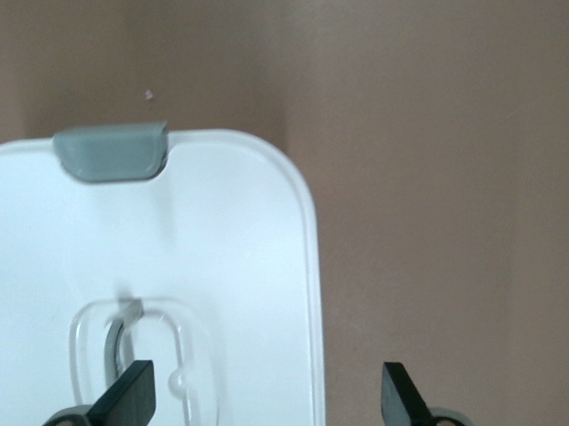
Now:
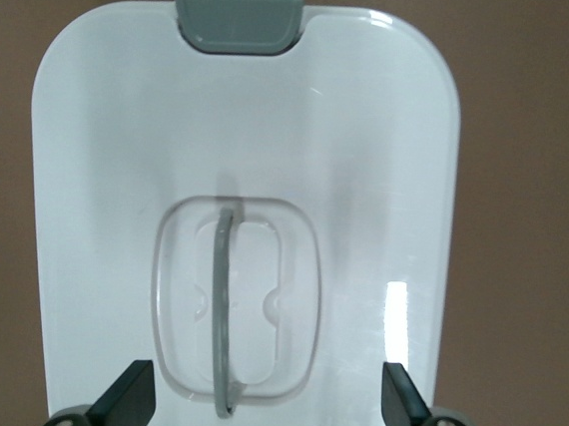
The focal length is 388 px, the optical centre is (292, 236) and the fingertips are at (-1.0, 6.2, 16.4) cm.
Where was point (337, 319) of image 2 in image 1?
[234, 387]
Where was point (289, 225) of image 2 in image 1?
[183, 315]
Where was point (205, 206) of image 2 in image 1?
[108, 307]
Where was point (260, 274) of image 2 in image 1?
[161, 359]
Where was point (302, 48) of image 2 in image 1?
[170, 171]
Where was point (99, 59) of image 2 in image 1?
out of view
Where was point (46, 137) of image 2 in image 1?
out of view
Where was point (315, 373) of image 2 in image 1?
out of view
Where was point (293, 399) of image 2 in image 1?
out of view
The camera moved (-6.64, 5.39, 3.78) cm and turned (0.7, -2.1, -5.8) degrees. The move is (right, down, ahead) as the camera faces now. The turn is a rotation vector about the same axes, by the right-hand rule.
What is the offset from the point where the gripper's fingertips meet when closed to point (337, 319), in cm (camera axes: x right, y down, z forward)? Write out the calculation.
Same point in image 1: (234, 387)
Lens distortion: small
Without the rotation = (234, 387) rotated by (-0.7, 2.1, 5.8) degrees = (233, 386)
Shift in x = 233 − 337 = -104 px
Pixels from centre = 233 − 292 = -59 px
Depth = (focal length × move right − pixels from centre × move ahead) / shift = (388 × (-6.64) − (-59) × 3.78) / (-104) = (-2576.32 − (-223.02)) / (-104) = -2353.3 / (-104) = 22.6 cm
Right of the camera = (x − centre x) × depth / focal length = (337 − 292) × 22.6 / 388 = 2.6 cm
Down from the camera = (y − centre y) × depth / focal length = (319 − 236) × 22.6 / 388 = 4.8 cm
From the fingertips = (right, down, depth) − fingertips = (2.6, 4.8, 22.6) − (-1.0, 6.2, 16.4) = (3.6, -1.4, 6.2) cm
Would closing now pinch that exact spot? no
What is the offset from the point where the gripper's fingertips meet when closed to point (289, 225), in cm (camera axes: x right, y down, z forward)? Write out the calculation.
Same point in image 1: (183, 315)
Lens distortion: small
Without the rotation = (183, 315) rotated by (-0.7, 2.1, 5.8) degrees = (190, 309)
Shift in x = 190 − 289 = -99 px
Pixels from centre = 190 − 292 = -102 px
Depth = (focal length × move right − pixels from centre × move ahead) / shift = (388 × (-6.64) − (-102) × 3.78) / (-99) = (-2576.32 − (-385.56)) / (-99) = -2190.76 / (-99) = 22.1 cm
Right of the camera = (x − centre x) × depth / focal length = (289 − 292) × 22.1 / 388 = -0.2 cm
Down from the camera = (y − centre y) × depth / focal length = (225 − 236) × 22.1 / 388 = -0.6 cm
From the fingertips = (right, down, depth) − fingertips = (-0.2, -0.6, 22.1) − (-1.0, 6.2, 16.4) = (0.8, -6.8, 5.7) cm
Would closing now pinch that exact spot? no
